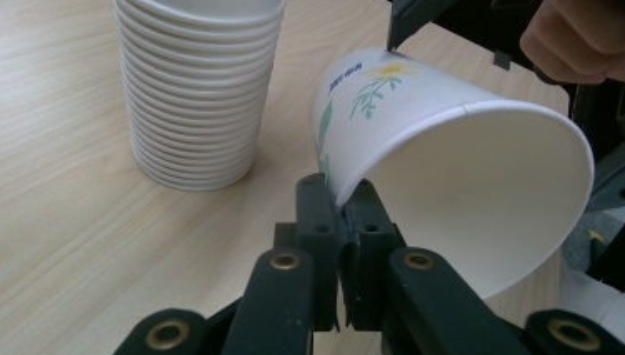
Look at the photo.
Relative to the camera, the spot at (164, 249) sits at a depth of 6.8 inches.
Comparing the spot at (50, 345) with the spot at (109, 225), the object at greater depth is the spot at (109, 225).
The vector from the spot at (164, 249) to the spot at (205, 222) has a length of 1.0 inches.
